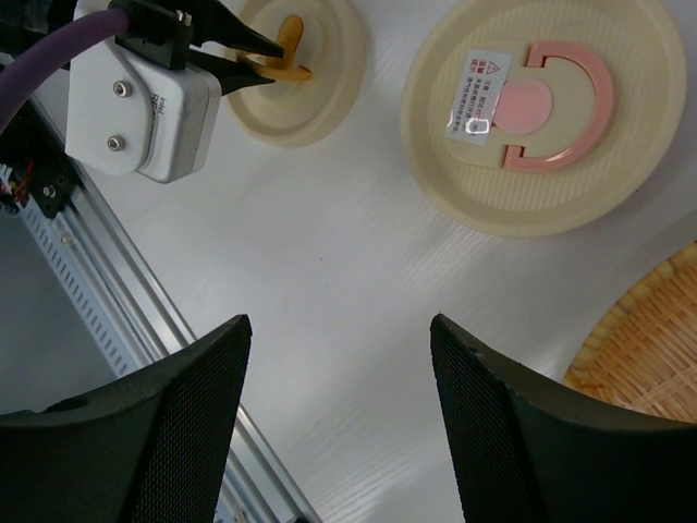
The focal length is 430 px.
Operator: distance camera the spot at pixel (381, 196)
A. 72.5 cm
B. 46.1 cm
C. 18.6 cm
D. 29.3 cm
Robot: D.
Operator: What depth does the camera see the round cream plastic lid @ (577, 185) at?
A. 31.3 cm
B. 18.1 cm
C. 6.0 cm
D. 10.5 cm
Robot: B.
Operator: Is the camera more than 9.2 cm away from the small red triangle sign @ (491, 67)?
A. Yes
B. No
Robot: A.
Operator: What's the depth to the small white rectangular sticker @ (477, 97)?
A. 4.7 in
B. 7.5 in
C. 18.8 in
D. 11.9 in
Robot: B.
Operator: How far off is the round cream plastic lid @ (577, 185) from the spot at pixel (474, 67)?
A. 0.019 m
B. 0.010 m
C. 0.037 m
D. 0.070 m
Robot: D.
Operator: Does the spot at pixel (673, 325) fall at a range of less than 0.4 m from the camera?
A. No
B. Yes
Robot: B.
